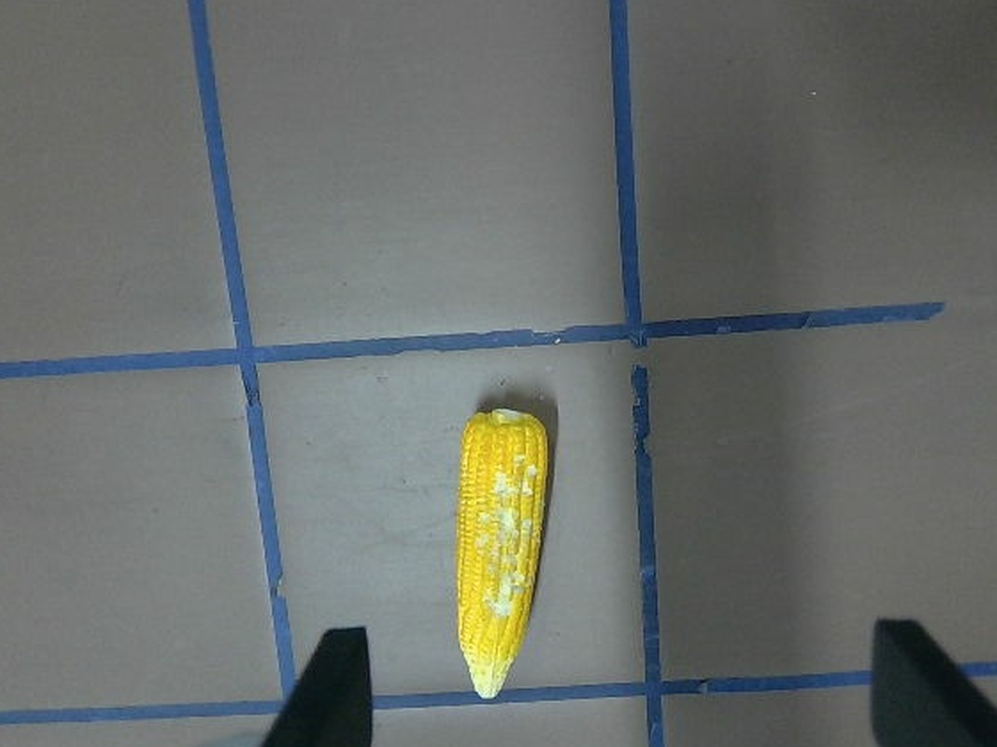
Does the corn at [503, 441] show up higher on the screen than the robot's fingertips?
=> yes
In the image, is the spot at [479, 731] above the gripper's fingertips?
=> no
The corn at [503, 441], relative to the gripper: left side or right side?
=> left
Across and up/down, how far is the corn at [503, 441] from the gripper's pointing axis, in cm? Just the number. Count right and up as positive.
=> [-3.9, -2.8]
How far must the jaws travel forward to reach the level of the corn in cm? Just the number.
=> 30.5
